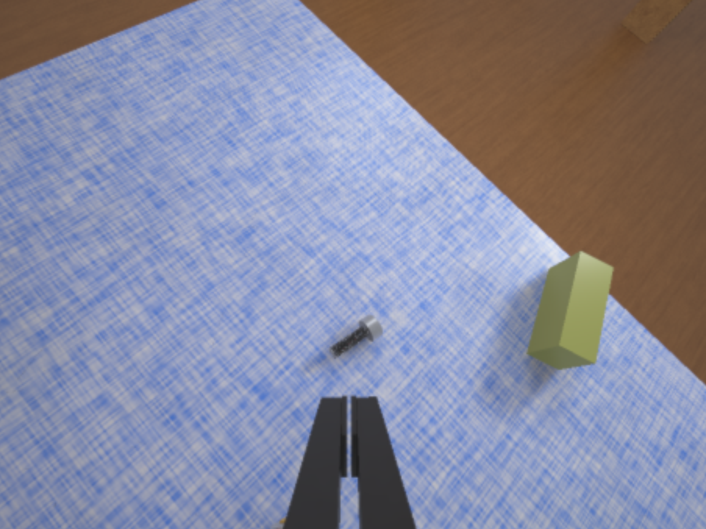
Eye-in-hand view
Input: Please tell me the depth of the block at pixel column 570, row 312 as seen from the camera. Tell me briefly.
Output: Maybe 0.236 m.
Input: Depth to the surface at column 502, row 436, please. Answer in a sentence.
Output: That's 0.232 m.
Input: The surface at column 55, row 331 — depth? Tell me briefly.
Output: Somewhere near 0.209 m.
